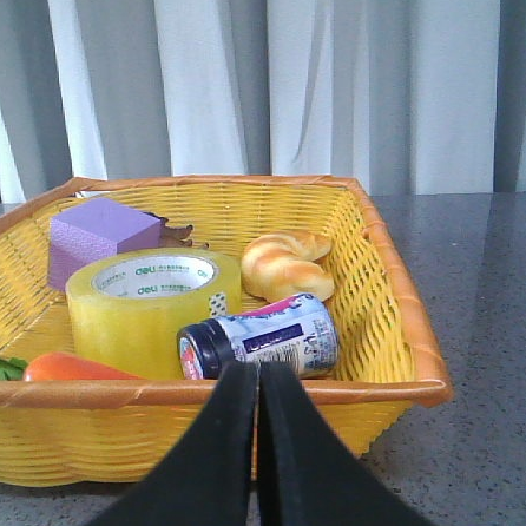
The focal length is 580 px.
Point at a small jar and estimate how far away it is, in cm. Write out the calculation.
Pixel: (293, 331)
Edges: (182, 366), (334, 328)
Span in the image = √((334 - 182)² + (366 - 328)²) = 157 px
Physical span ≈ 9.0 cm
Depth = focal length · physical span / span in the image = 580 · 9.0 / 157 = 33.2 cm
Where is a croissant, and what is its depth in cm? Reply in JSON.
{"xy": [277, 264], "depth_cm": 42.8}
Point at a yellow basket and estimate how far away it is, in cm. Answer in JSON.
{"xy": [41, 434], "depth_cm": 23.8}
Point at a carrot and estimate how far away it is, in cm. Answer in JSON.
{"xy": [52, 365], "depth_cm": 28.5}
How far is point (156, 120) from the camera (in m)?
0.751
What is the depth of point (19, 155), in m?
0.763
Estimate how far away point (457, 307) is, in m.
0.441
